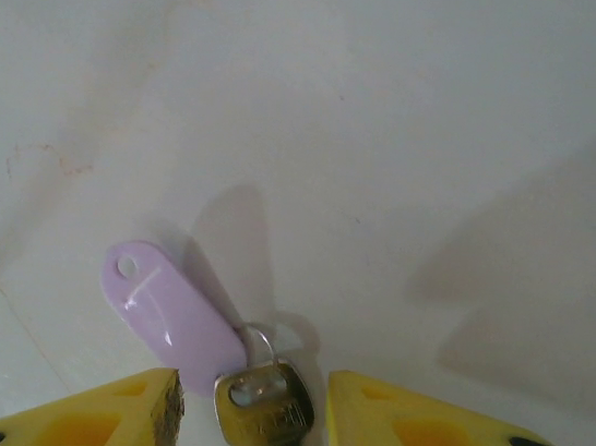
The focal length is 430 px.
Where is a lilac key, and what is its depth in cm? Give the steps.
Location: (146, 290)
Endpoints: (109, 249), (222, 373)
Size in pixels = √((222 − 109)² + (373 − 249)²) = 168 px
Real size ≈ 5.0 cm
Depth = focal length × real size ÷ size in pixels = 430 × 5.0 ÷ 168 = 12.8 cm
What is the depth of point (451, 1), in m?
0.098
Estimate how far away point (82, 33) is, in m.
0.136
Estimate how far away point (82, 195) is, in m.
0.134
